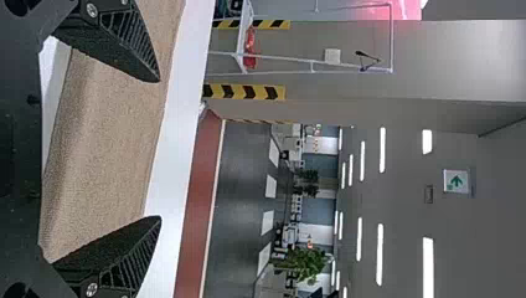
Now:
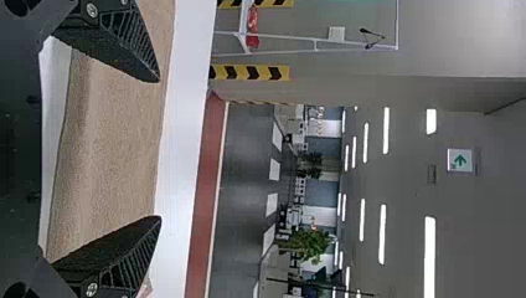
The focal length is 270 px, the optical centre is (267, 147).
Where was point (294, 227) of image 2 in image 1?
[290, 246]
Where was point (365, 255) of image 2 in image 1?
[362, 275]
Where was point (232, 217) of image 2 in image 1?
[227, 235]
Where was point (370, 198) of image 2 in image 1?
[367, 216]
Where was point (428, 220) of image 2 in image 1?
[426, 241]
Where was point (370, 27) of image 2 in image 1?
[366, 51]
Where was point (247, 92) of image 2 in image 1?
[244, 111]
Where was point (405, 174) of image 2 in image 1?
[401, 193]
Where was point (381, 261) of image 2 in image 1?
[379, 282]
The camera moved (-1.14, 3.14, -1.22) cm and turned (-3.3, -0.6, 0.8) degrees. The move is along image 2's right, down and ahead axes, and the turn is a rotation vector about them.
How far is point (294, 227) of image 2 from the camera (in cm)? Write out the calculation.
Same point in image 1: (290, 246)
Lens distortion: small
With the camera's turn undone = (290, 246) rotated by (3.3, 0.6, -0.8) degrees = (294, 228)
Shift in y = 228 - 227 = 1 px, too small to triangulate
Depth ~ 905.8 cm
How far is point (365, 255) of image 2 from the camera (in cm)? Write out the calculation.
Same point in image 1: (362, 275)
Lens distortion: small
With the camera's turn undone = (362, 275) rotated by (3.3, 0.6, -0.8) degrees = (364, 256)
Shift in x = 364 - 365 = -1 px, too small to triangulate
Depth ~ 732.0 cm
